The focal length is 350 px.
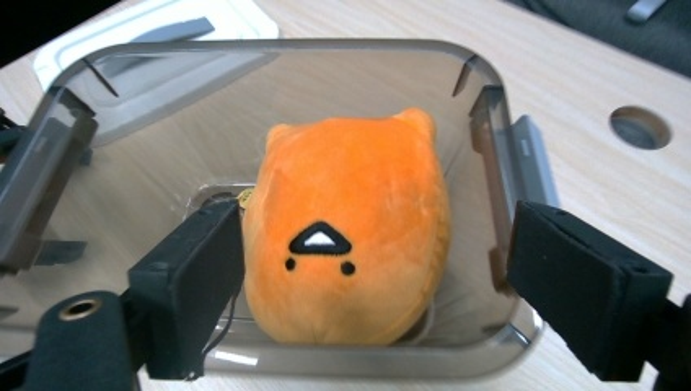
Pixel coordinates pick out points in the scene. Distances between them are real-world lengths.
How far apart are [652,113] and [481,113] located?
25.0 centimetres

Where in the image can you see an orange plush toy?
(351,224)

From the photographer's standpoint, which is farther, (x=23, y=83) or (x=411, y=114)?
(x=23, y=83)

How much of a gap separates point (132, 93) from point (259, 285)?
15.4 cm

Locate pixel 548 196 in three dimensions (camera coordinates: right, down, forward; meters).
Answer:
(0.099, 0.000, 0.170)

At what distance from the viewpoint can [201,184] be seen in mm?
312

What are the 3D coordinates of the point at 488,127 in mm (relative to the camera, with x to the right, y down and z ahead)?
(75, -36, 184)

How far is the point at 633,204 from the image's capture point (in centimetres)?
28.2

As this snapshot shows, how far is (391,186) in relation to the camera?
0.18 m

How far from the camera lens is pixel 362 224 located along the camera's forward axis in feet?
0.55

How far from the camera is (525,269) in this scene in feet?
0.29

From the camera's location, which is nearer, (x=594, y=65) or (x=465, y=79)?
(x=465, y=79)

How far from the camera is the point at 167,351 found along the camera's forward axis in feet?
0.22

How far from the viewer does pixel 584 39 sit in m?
0.38

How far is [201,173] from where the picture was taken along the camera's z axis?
12.03 inches

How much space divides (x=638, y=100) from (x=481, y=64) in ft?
0.81

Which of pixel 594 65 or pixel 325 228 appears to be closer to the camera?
pixel 325 228

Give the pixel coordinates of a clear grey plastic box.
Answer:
[286, 90]

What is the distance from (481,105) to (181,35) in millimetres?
334
